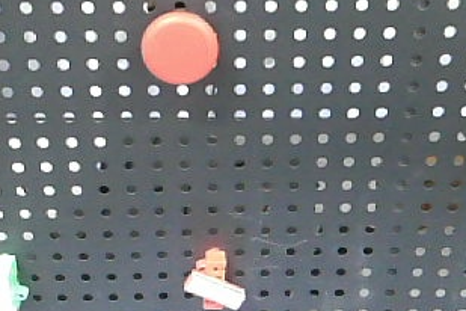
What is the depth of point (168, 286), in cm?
46.6
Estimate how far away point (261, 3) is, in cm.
38.5
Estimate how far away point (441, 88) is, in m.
0.408
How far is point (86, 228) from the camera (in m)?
0.442
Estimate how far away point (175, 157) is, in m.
0.426
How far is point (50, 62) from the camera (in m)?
0.396
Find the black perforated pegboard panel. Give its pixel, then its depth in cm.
(94, 115), 41.0 cm
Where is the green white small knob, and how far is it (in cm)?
(8, 292), 44.4 cm
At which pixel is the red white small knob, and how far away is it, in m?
(208, 281), 0.448 m
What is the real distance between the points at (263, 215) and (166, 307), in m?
0.091
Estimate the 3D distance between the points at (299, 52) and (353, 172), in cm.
8.2
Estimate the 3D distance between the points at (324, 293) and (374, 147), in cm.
10.7
